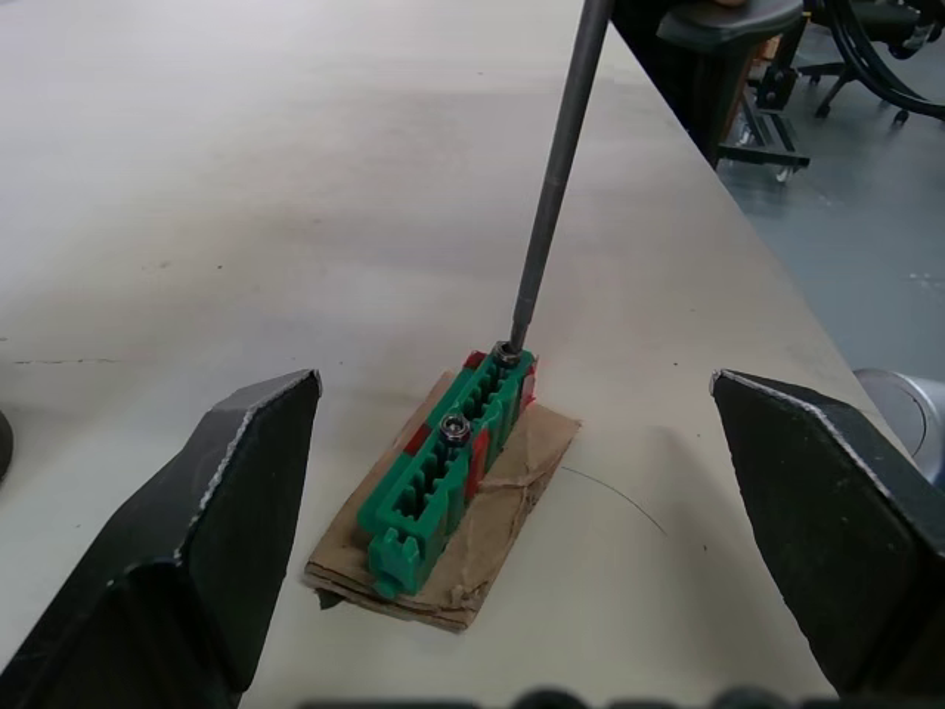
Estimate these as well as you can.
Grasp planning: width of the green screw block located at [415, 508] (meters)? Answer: Around 0.014 meters across.
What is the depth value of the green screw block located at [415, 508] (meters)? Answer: The camera is 0.090 meters from the green screw block located at [415, 508].
